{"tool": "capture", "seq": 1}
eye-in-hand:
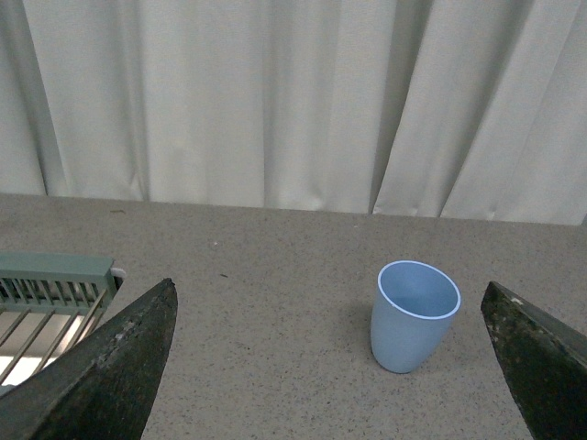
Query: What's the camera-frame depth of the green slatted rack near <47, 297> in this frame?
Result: 50.6 cm.
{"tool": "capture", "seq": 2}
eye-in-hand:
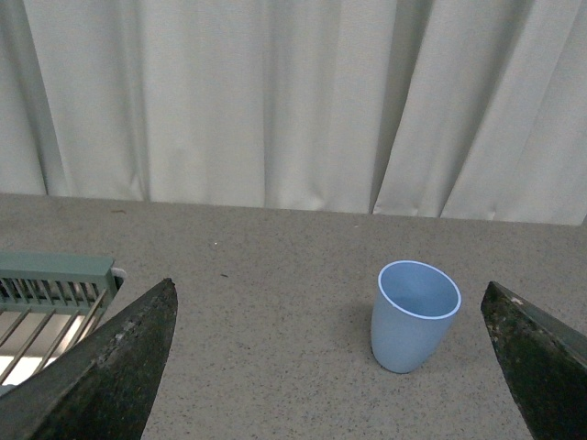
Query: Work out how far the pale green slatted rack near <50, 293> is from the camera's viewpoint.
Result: 51.1 cm.
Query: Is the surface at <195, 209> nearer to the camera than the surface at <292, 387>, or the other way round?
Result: The surface at <292, 387>.
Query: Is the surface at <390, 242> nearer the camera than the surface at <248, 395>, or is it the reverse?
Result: The surface at <248, 395>.
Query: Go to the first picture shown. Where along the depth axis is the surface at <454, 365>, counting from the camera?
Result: 40.7 cm.
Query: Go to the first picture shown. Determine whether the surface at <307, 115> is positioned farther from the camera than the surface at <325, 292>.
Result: Yes.
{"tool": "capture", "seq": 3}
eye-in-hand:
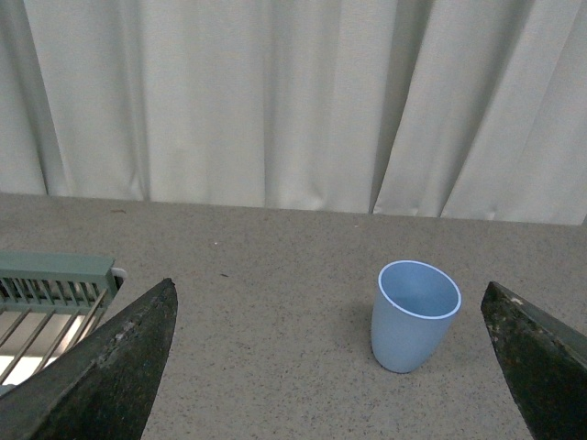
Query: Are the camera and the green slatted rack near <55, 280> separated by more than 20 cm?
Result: Yes.
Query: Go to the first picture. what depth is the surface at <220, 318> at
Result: 44.4 cm.
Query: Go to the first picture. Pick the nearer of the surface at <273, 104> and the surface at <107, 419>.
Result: The surface at <107, 419>.
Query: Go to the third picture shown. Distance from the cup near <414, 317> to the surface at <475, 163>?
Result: 38.5 cm.
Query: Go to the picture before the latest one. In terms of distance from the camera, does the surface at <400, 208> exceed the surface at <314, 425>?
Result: Yes.
